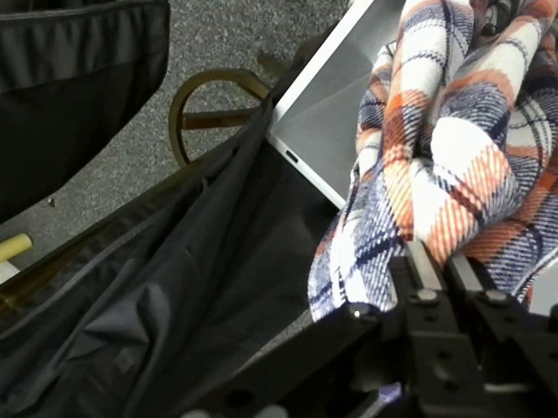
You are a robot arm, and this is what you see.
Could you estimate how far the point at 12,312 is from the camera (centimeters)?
Depth: 49.5 cm.
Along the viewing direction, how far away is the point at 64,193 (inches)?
I'd say 85.5 in.
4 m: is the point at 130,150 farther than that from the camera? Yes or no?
No
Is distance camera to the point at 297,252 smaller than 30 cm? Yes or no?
No
